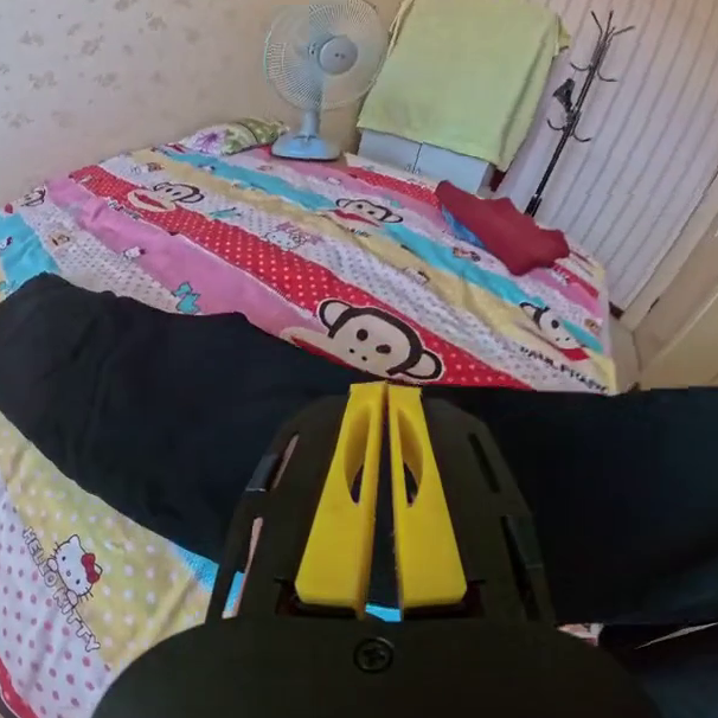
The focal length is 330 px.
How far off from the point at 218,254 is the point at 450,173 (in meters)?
2.085

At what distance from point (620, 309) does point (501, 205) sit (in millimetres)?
2466

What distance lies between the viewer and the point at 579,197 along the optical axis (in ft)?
7.437

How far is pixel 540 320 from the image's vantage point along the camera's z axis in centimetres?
69.1

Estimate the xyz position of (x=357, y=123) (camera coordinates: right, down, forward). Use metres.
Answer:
(-0.051, -1.810, 2.242)

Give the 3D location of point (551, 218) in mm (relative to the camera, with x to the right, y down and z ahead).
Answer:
(1645, -1276, 2500)

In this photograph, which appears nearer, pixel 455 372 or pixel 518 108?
pixel 455 372

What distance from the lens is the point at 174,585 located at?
9.49 inches

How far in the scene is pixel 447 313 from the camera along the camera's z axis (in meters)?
0.638

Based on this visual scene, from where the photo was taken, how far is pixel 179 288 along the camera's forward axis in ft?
1.843

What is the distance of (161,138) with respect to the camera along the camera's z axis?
3.908ft

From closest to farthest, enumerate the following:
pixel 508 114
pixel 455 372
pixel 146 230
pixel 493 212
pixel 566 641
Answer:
1. pixel 566 641
2. pixel 455 372
3. pixel 146 230
4. pixel 493 212
5. pixel 508 114

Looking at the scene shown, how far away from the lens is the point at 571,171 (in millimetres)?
2185

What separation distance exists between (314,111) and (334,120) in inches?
37.43

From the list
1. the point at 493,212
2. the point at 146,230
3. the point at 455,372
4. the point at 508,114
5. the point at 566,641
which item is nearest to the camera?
the point at 566,641

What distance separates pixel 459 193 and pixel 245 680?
1172 mm

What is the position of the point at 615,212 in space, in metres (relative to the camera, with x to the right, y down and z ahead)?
(2.105, -1.305, 2.156)

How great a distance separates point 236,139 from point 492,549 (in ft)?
5.355

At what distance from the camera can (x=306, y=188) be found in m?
1.024

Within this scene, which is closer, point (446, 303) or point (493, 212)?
point (446, 303)

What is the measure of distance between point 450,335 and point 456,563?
554 mm

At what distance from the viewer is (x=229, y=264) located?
625 millimetres

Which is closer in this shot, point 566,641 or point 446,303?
point 566,641
